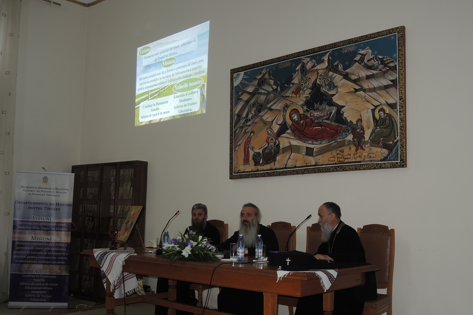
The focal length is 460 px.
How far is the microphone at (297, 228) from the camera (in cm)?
383.5
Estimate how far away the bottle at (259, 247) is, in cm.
389.7
